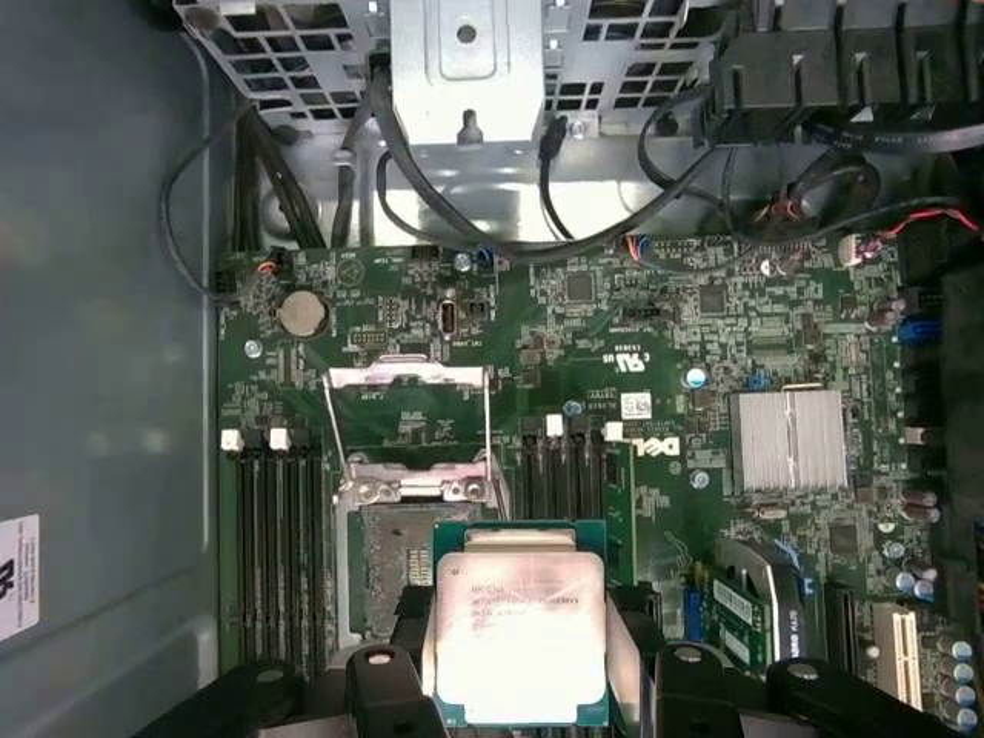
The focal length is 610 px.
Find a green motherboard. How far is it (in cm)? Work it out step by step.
Location: (626, 354)
Edge pixels: (225, 448), (904, 459)
Span in pixels = √((904 - 225)² + (459 - 448)²) = 679 px
Actual span ≈ 29.0 cm
Depth = focal length · actual span / span in pixels = 610 · 29.0 / 679 = 26.1 cm
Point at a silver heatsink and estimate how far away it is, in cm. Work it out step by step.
Location: (791, 446)
Edge pixels: (734, 443), (845, 438)
Span in pixels = √((845 - 734)² + (443 - 438)²) = 111 px
Actual span ≈ 4.5 cm
Depth = focal length · actual span / span in pixels = 610 · 4.5 / 111 = 24.7 cm
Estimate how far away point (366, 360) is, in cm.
27.0
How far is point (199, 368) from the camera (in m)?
0.260
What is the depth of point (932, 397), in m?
0.254
